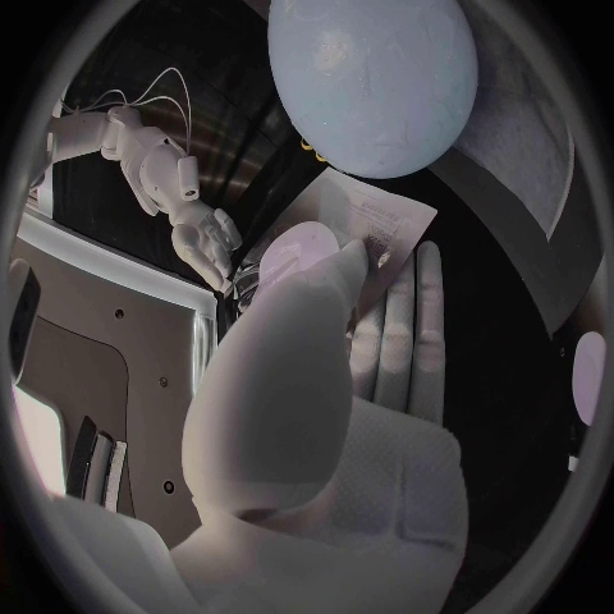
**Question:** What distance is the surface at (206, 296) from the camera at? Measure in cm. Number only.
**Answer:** 158.6

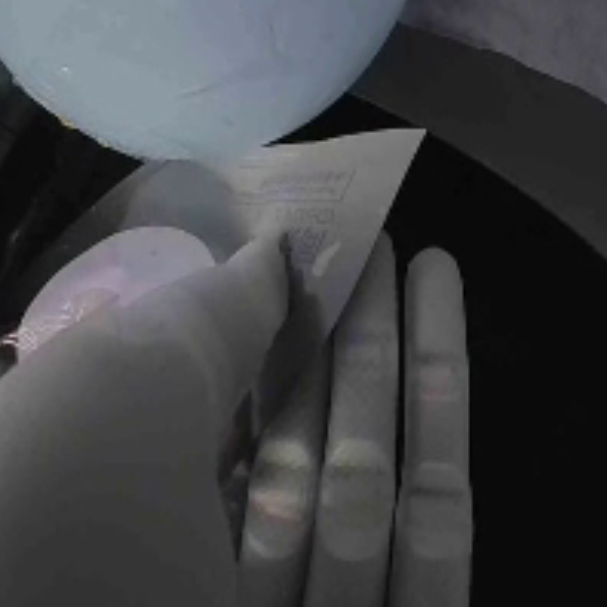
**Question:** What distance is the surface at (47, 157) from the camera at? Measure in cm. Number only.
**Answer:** 106.6

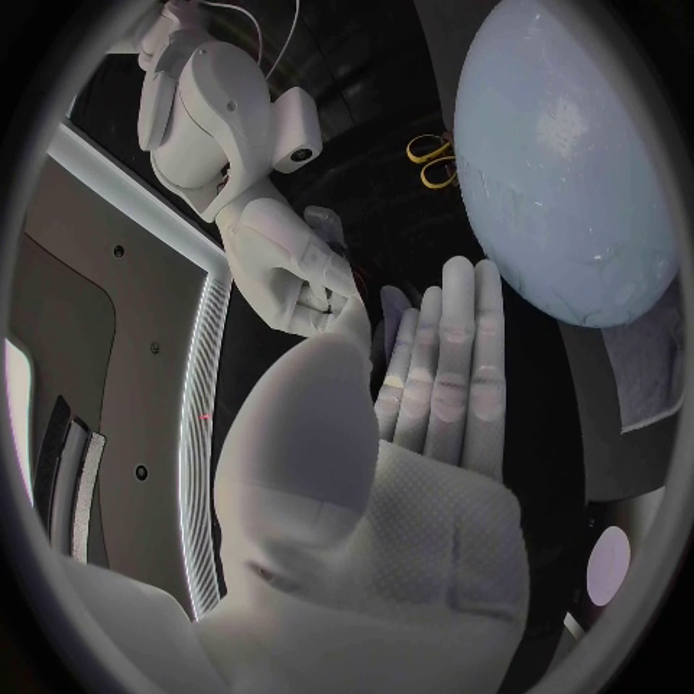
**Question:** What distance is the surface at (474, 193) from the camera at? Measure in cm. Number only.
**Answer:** 8.4

